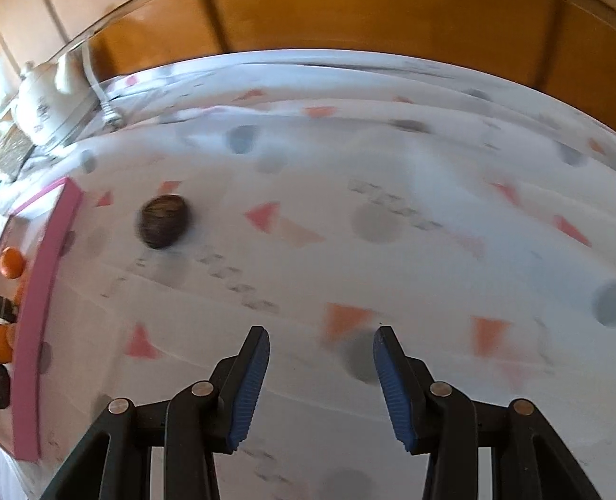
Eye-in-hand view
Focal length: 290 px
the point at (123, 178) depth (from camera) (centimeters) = 25.8
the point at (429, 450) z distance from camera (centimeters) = 5.9
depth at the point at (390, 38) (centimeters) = 24.1
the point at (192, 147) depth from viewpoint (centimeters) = 25.1
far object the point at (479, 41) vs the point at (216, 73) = point at (216, 73)
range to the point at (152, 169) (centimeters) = 25.4
